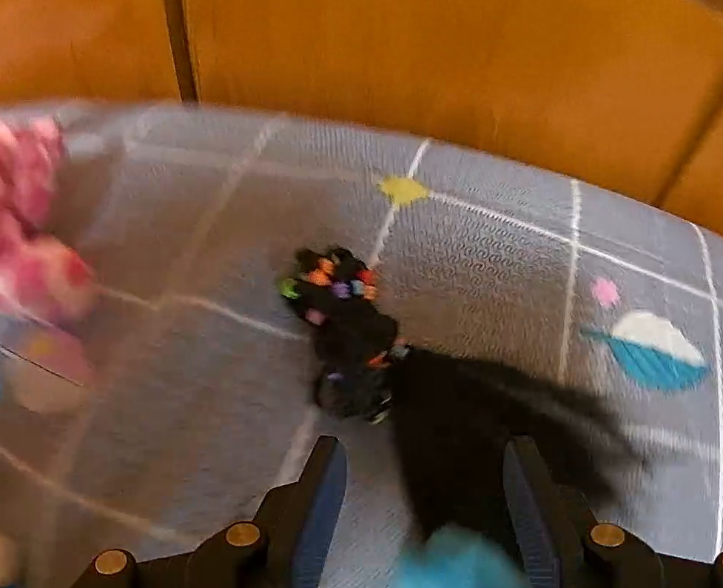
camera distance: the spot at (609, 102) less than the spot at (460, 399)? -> no
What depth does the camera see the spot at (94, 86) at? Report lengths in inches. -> 14 inches
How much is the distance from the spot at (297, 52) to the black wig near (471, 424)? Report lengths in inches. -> 11 inches
